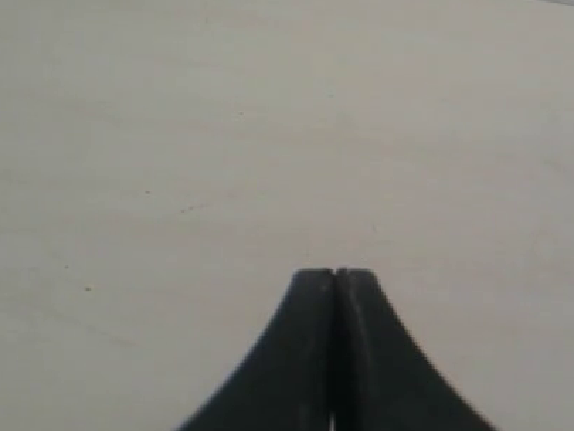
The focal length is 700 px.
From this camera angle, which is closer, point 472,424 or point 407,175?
point 472,424

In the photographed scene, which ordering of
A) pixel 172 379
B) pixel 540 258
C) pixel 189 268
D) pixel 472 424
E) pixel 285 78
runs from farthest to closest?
1. pixel 285 78
2. pixel 540 258
3. pixel 189 268
4. pixel 172 379
5. pixel 472 424

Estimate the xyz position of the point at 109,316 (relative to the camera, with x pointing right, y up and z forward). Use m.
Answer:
(-0.078, -0.044, 0.323)

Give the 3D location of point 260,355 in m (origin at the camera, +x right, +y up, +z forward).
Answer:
(-0.003, -0.017, 0.090)

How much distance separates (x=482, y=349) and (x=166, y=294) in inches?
5.96

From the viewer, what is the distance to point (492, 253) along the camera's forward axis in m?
0.387

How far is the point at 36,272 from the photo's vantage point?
33.5 centimetres

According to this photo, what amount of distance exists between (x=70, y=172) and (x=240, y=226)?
9.7 cm

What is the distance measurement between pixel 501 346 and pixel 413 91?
0.724 feet

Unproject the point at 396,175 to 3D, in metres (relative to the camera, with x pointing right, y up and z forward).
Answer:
(0.067, 0.025, 0.425)

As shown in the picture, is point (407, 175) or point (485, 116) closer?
point (407, 175)

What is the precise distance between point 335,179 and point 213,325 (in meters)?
0.127

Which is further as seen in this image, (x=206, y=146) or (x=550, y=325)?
(x=206, y=146)

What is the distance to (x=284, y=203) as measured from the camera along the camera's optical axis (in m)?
0.391

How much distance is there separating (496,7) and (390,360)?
0.614 meters

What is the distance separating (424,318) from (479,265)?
54 mm

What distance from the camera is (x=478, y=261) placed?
1.249 feet

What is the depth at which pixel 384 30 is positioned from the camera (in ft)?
1.849

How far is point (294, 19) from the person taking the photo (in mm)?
553

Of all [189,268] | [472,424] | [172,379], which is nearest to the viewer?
[472,424]

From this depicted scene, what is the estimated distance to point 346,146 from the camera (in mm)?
439

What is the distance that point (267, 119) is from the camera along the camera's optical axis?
1.468 ft

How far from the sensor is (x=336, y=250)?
371 mm
